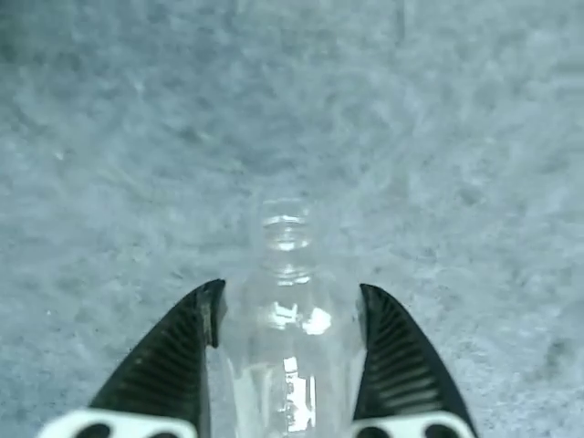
Estimate how far from the lens the spot at pixel (x=556, y=421) is. (Unit: inches)
7.8 inches
Estimate how far from the lens the spot at pixel (x=168, y=305) is. (Unit: inches)
6.9 inches
Estimate how far from the lens the spot at pixel (x=338, y=190) is. (Unit: inches)
6.1 inches
Estimate how far from the lens the spot at pixel (x=108, y=407) is. (Unit: inches)
3.0 inches
Estimate how far from the lens the spot at pixel (x=230, y=15) is. (Unit: inches)
5.3 inches
Estimate how far from the lens the spot at pixel (x=445, y=286) is. (Unit: inches)
6.8 inches
